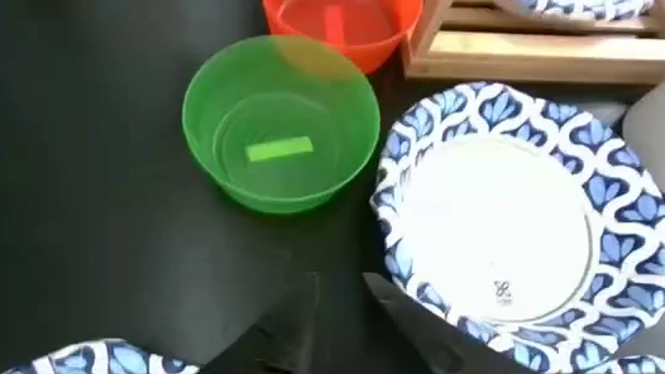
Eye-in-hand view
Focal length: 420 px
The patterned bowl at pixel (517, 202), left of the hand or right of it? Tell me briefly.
To line up with the patterned bowl at pixel (517, 202), the gripper must shift right.

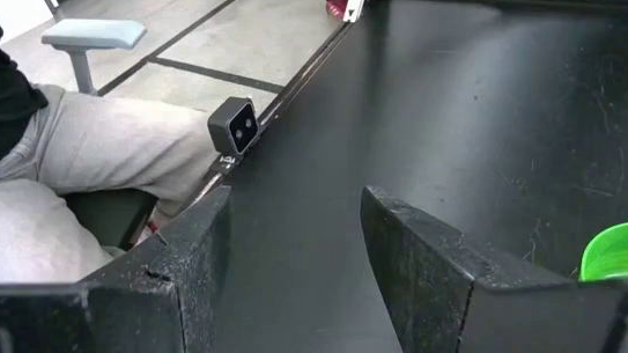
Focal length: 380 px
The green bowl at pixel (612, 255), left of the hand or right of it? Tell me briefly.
To line up with the green bowl at pixel (612, 255), the gripper must shift right.

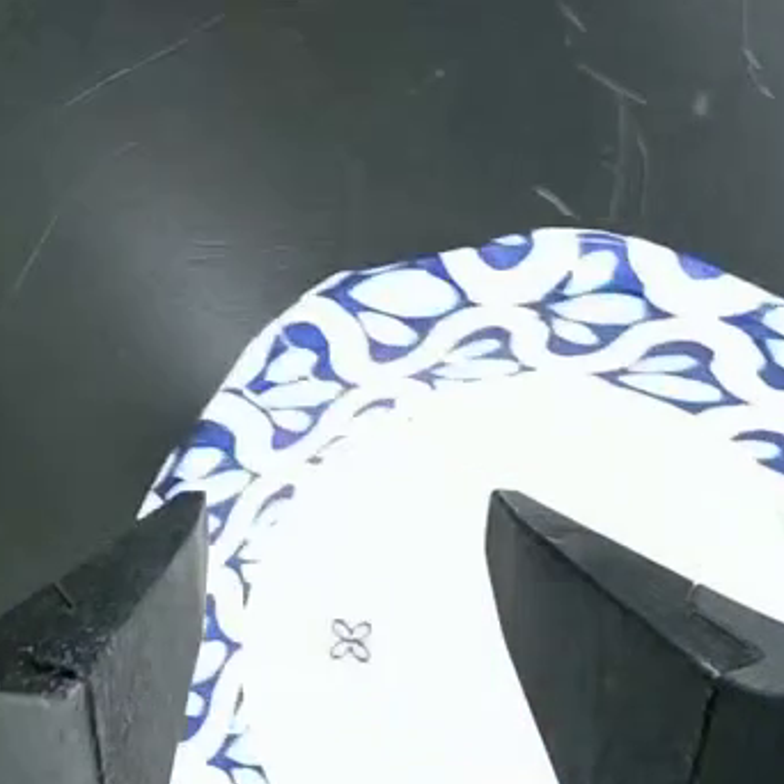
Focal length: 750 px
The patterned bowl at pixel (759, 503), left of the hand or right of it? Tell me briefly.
To line up with the patterned bowl at pixel (759, 503), the gripper must shift right.

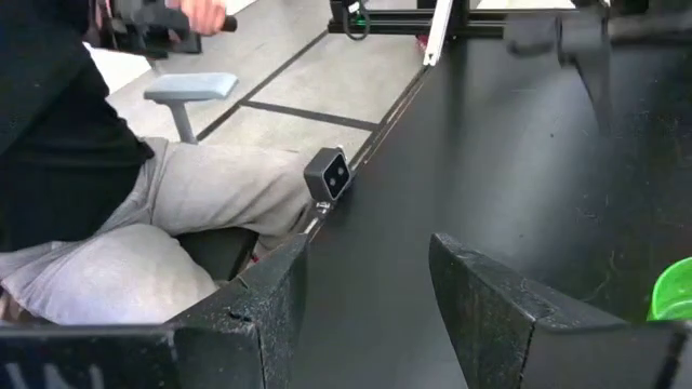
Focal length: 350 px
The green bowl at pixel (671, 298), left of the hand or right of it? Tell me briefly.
To line up with the green bowl at pixel (671, 298), the gripper must shift right.

